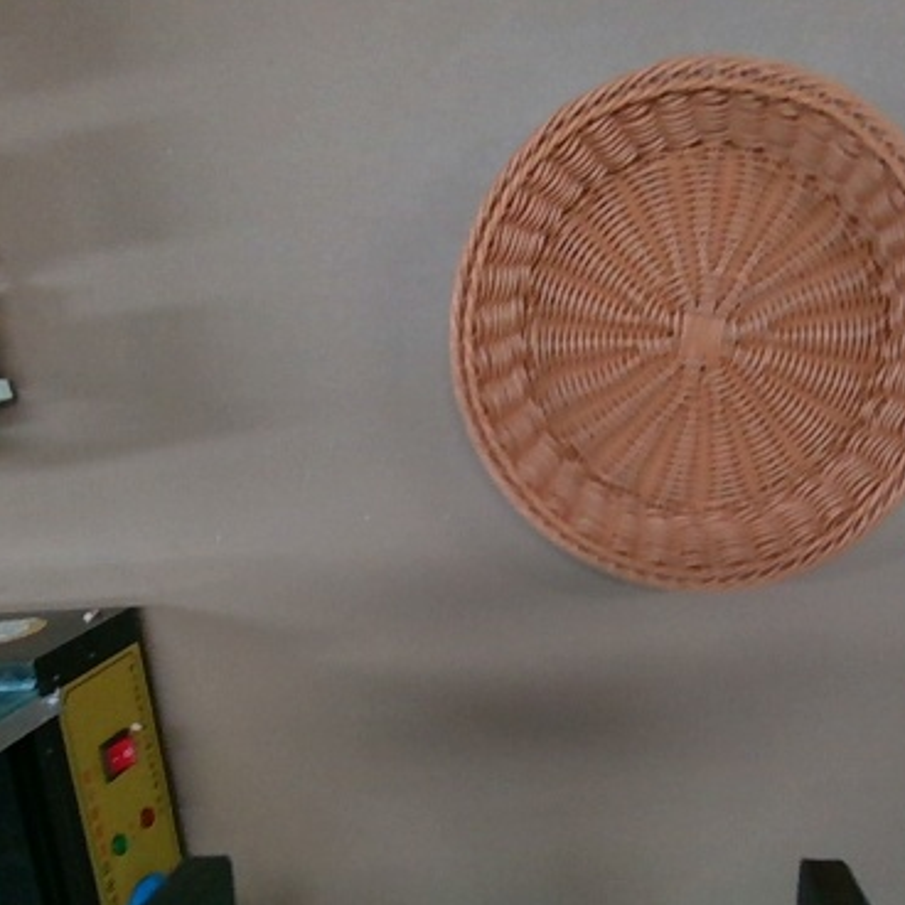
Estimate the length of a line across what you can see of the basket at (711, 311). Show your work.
Physical size ≈ 29.0 cm
Edge pixels: (711, 57), (711, 586)
Apparent size = 586 − 57 = 529 px
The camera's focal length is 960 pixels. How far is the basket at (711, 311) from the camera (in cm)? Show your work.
Depth = focal length × physical size / apparent size = 960 × 29.0 / 529 = 52.6 cm
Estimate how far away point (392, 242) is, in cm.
58.9
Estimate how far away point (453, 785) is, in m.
0.677
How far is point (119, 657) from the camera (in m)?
0.621
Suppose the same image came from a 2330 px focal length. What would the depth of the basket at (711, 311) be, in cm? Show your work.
Depth = focal length × physical size / apparent size = 2330 × 29.0 / 529 = 127.7 cm
